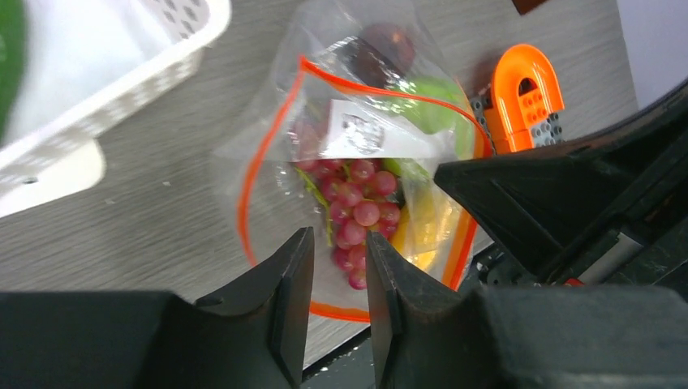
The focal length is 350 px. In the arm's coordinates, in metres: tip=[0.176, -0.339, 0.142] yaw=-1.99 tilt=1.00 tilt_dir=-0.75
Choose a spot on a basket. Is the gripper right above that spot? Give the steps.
Basket: at (194, 19)
Where the gripper would land: (261, 226)
Error right in the picture ≈ -0.054 m
Error up in the picture ≈ 0.116 m
Picture right, in the arm's axes = (cos(yaw), sin(yaw)) = (cos(-1.99), sin(-1.99)) = (-0.407, -0.913)
Picture up, in the arm's axes = (-sin(yaw), cos(yaw)) = (0.913, -0.407)
Move = error right × picture right + error up × picture up = -0.054 × (-0.407, -0.913) + 0.116 × (0.913, -0.407) = (0.128, 0.002) m
Goal = tip + move = (0.176, -0.339) + (0.128, 0.002) = (0.304, -0.337) m
Length of the move = √(0.128² + 0.002²) = 0.128 m
Lined up (within 0.02 m)? 0.128 ≥ 0.02, so no
